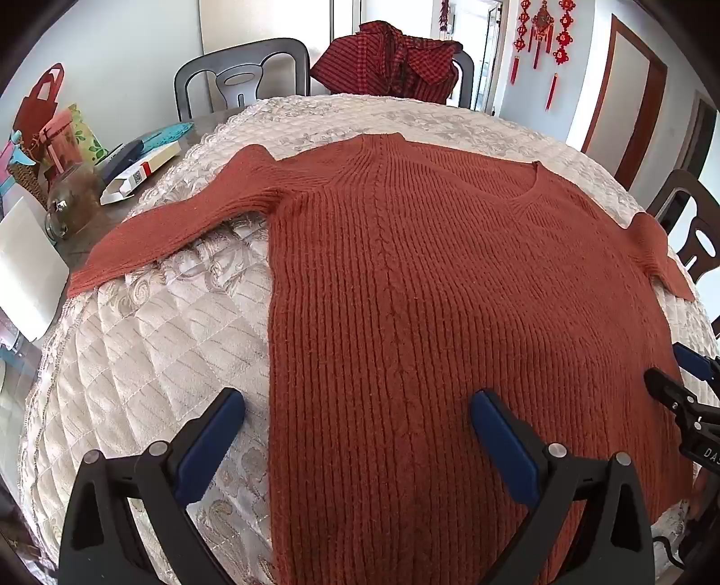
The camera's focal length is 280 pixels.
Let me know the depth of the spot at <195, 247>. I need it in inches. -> 6.5 in
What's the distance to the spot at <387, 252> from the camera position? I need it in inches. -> 5.7 in
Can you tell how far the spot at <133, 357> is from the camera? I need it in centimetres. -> 11.5 cm
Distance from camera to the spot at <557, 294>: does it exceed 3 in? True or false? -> true
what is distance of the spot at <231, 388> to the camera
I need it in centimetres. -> 10.1 cm
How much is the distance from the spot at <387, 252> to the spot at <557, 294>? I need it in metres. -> 0.105 m
